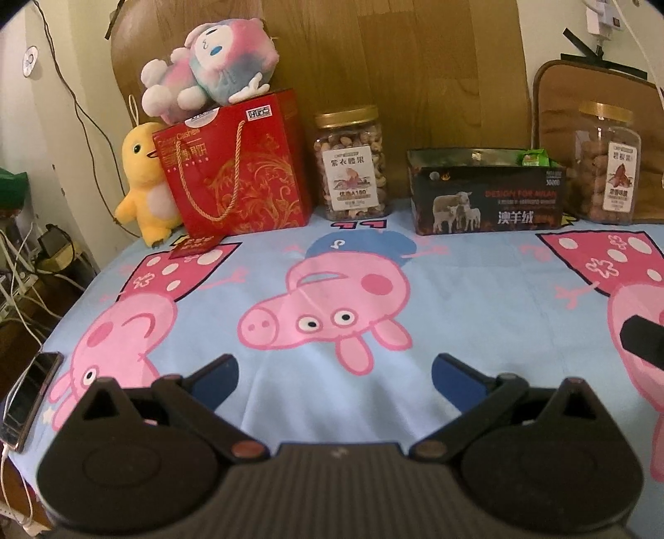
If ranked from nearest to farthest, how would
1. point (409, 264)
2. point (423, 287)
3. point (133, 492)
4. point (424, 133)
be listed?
point (133, 492) → point (423, 287) → point (409, 264) → point (424, 133)

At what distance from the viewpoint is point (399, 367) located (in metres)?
0.210

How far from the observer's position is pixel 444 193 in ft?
1.053

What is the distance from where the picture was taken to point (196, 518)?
35 mm

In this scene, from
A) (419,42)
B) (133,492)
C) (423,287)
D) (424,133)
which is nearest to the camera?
(133,492)

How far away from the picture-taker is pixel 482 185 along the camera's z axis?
307mm

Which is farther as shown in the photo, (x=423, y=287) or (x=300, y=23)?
(x=300, y=23)

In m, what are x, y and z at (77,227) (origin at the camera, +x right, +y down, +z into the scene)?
(-0.577, -0.128, 0.487)

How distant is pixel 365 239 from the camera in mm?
365

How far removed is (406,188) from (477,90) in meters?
0.210

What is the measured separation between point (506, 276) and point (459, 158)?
22.2 cm

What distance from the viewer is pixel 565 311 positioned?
21.3 cm

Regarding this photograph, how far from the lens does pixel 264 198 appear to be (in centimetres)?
41.3

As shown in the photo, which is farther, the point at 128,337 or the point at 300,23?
the point at 300,23

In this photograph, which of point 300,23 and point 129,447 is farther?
point 300,23

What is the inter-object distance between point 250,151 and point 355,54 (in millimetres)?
228

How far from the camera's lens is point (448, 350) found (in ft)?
0.698

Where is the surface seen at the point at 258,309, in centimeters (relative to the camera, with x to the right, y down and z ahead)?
(-7.8, 2.4, 29.0)

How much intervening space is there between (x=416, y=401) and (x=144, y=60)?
685 mm

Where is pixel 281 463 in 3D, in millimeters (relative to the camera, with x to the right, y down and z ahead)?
(-12, 36, 54)

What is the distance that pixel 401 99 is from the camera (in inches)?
16.41

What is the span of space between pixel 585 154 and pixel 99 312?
72.3 centimetres

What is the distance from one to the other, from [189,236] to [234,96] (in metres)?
0.255
